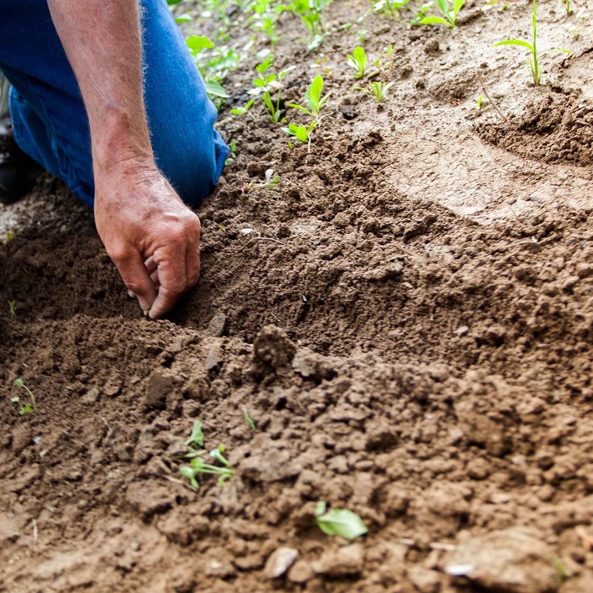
**Question:** What's the distance to the small rock near (x=507, y=563) from the camera position? Roughly is fine.
**Answer:** Approximately 20in.

**Question:** What's the distance to point (x=531, y=63) from the camera position? Roughly is fine.
**Answer:** Approximately 35in.

**Question:** What's the distance to point (x=102, y=370) from the camera position? Roughly is fine.
**Answer:** Approximately 28in.

**Question:** What's the distance to point (x=90, y=361) from the camera position? Roughly is fine.
**Answer:** Approximately 29in.

**Question:** What's the distance to point (x=336, y=321) from the camera position? Roughly is fine.
**Answer:** Approximately 28in.

**Question:** For the log: distance between point (x=90, y=361) and the small rock near (x=507, y=563)? Roughly is fine.
**Answer:** Approximately 16in.

